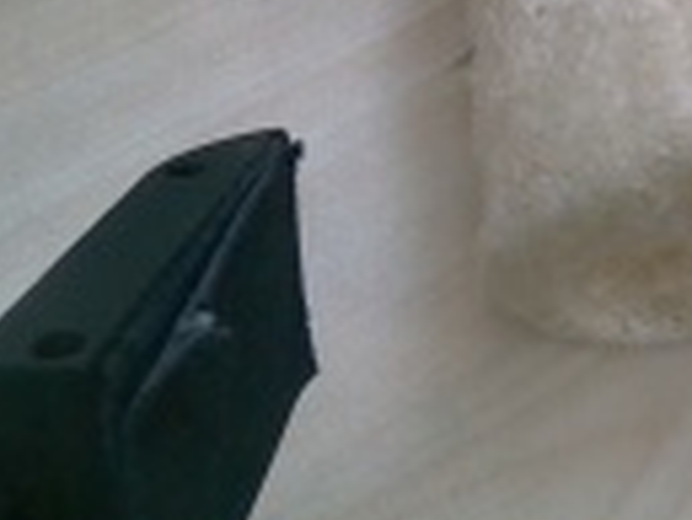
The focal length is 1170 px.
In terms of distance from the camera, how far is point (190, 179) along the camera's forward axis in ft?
0.30

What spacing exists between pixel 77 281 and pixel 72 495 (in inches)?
0.56

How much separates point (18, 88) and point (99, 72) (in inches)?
0.44

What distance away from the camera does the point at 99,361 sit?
7.1cm

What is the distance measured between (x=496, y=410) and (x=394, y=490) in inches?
0.74

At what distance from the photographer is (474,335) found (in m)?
0.17

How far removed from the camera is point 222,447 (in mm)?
88

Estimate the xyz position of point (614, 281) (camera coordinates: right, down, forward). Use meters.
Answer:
(0.035, 0.003, 0.150)

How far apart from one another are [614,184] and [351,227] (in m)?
0.06

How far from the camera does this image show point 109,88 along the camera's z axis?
18.0 cm

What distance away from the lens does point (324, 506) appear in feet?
0.54

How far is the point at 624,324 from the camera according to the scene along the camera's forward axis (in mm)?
165

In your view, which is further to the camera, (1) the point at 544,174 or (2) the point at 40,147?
(2) the point at 40,147

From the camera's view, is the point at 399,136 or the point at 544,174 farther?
the point at 399,136

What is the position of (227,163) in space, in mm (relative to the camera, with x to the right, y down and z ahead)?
(-9, -8, 95)

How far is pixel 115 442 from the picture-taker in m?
0.07

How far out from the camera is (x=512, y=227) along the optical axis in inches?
5.49

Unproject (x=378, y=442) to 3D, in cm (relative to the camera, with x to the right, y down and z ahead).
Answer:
(0.5, 2.5, 16.7)

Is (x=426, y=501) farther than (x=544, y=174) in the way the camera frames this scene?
Yes

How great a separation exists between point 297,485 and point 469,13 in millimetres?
82

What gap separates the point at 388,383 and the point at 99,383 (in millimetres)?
103
